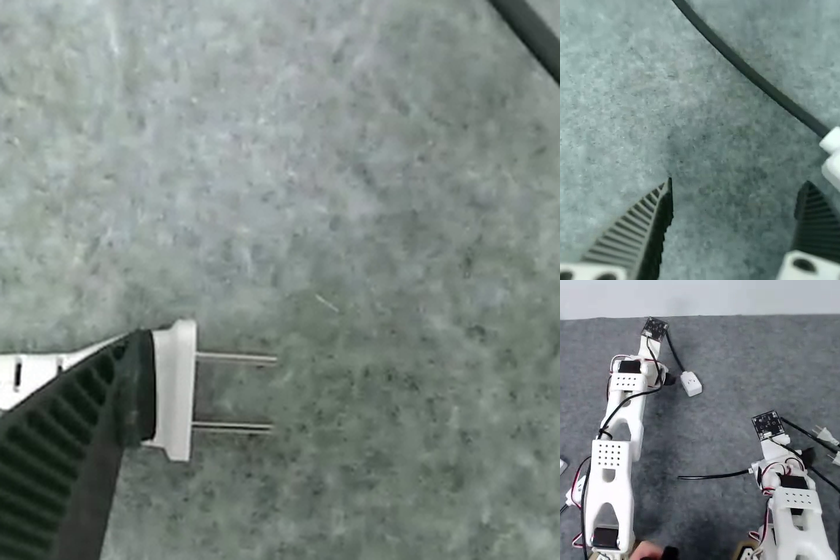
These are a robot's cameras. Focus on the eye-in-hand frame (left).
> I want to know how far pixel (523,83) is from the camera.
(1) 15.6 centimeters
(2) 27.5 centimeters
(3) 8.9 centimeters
(1) 15.6 centimeters
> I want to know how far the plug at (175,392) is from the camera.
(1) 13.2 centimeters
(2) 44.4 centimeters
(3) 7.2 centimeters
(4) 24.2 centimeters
(1) 13.2 centimeters
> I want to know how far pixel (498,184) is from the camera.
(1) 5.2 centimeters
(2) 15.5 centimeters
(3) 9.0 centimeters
(2) 15.5 centimeters
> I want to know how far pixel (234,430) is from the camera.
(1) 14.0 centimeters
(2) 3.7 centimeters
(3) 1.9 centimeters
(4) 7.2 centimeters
(1) 14.0 centimeters
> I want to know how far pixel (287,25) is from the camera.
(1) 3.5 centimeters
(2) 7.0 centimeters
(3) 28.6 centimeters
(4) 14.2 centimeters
(4) 14.2 centimeters
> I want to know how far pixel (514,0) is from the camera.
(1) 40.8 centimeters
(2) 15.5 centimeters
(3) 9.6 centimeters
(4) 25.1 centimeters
(2) 15.5 centimeters
